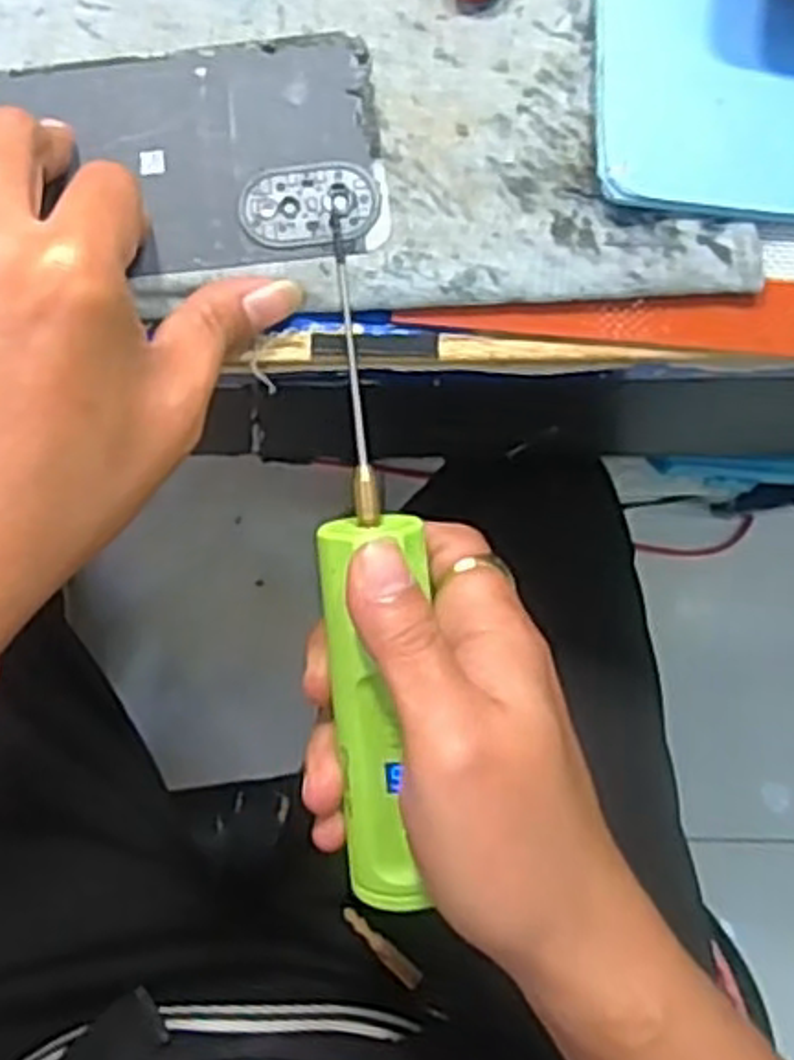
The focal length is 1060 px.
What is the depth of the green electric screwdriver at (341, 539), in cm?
32.7
